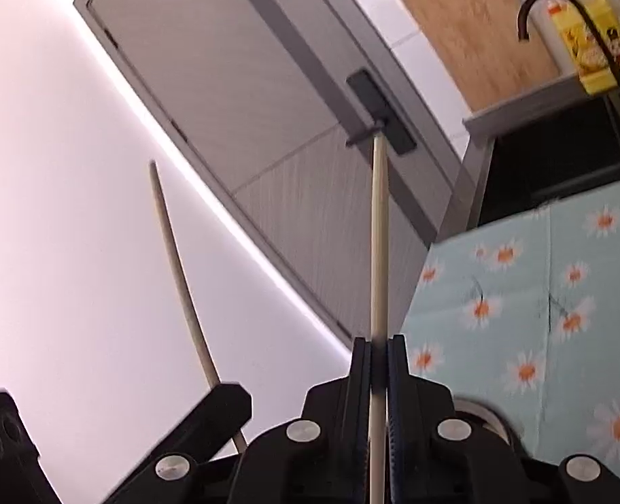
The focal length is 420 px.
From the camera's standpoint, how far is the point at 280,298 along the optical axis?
1813mm

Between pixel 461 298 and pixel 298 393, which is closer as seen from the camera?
pixel 461 298

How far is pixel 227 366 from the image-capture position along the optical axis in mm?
1585

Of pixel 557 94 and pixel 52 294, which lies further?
pixel 52 294

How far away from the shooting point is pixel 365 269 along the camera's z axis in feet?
5.192

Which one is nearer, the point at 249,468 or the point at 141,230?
the point at 249,468

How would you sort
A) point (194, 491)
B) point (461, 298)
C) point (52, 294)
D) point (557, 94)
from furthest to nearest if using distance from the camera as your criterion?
point (52, 294)
point (557, 94)
point (461, 298)
point (194, 491)

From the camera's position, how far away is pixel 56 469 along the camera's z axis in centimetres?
106.2

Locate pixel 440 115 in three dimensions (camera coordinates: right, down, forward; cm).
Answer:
(34.9, -37.3, 105.7)

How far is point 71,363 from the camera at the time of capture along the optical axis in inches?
47.18

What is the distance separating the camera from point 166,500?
0.061m

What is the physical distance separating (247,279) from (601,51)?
1488 millimetres

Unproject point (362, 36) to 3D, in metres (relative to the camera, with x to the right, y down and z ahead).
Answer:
(0.124, -0.576, 1.006)

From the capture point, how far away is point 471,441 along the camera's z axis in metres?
0.071

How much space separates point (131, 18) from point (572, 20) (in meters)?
1.421

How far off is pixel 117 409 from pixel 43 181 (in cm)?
82.0

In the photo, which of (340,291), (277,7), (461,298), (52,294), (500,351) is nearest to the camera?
(500,351)

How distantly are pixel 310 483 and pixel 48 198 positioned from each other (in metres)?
1.513

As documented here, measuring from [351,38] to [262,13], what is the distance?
290 millimetres

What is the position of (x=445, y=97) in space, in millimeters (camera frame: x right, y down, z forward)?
(351, -413, 1015)

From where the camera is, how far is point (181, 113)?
1462 mm

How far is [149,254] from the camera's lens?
148.1 cm

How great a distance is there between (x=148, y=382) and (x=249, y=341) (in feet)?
1.538
